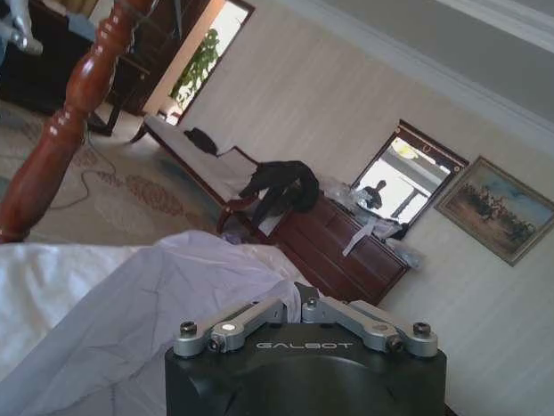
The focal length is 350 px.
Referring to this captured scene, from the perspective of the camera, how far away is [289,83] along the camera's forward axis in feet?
13.296

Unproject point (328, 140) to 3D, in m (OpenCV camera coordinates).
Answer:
(0.553, -0.733, 3.787)

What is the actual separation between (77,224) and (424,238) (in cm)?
286.5

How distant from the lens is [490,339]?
2.989 metres

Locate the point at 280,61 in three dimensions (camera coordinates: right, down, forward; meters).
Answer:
(0.036, -1.740, 4.133)

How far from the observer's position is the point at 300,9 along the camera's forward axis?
13.407 ft

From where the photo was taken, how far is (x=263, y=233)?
12.614ft

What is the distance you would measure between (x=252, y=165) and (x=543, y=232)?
283.8 centimetres

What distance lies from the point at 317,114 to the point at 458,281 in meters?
2.201

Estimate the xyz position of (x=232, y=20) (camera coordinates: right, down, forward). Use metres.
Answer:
(-0.597, -2.484, 4.624)

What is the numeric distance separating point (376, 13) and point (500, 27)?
129.5 centimetres

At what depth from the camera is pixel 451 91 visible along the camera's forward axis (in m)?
3.321

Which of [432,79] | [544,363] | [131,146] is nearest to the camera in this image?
[544,363]

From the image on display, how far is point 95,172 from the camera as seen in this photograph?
274.4cm

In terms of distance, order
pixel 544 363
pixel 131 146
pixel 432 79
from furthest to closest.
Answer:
pixel 131 146 → pixel 432 79 → pixel 544 363

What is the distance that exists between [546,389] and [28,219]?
3704 millimetres

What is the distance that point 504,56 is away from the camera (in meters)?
2.548

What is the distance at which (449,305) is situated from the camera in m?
3.144

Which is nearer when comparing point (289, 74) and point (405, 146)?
point (405, 146)

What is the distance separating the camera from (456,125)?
327.2 centimetres

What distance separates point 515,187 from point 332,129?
5.860 ft

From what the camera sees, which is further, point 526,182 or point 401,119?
point 401,119

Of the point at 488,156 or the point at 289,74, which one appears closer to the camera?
the point at 488,156
